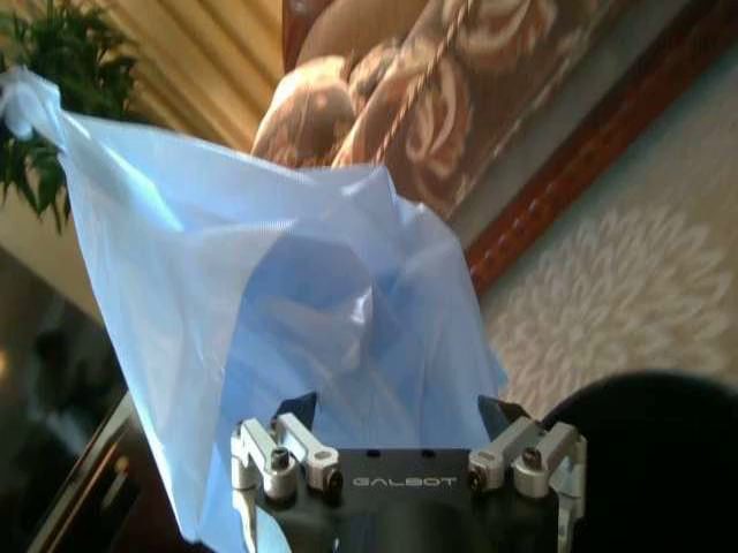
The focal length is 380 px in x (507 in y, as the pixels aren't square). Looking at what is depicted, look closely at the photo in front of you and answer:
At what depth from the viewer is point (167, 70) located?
7.302 feet

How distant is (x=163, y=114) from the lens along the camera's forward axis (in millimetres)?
2330

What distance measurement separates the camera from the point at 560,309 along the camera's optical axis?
2.426 feet

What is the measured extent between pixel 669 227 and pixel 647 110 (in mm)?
163

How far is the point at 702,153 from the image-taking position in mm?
636

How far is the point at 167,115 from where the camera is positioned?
91.89 inches

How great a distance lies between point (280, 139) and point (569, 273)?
679 millimetres

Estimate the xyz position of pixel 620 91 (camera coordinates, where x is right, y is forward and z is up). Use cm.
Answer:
(43.8, 65.5, 25.5)

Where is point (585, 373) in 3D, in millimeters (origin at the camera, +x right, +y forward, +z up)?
(358, 628, -113)

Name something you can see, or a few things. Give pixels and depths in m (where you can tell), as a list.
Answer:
- bin [659, 462]: 0.310 m
- bag [290, 300]

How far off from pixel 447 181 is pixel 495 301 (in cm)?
34.6

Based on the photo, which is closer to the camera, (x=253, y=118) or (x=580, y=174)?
(x=580, y=174)

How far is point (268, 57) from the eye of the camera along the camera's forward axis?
7.245 feet

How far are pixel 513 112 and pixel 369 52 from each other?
0.840 m

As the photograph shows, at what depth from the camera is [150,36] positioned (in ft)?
7.078

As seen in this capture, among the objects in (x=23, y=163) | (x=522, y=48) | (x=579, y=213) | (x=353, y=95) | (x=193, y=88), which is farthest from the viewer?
(x=193, y=88)

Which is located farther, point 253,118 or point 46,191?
point 253,118

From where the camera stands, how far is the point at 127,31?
2.156 metres
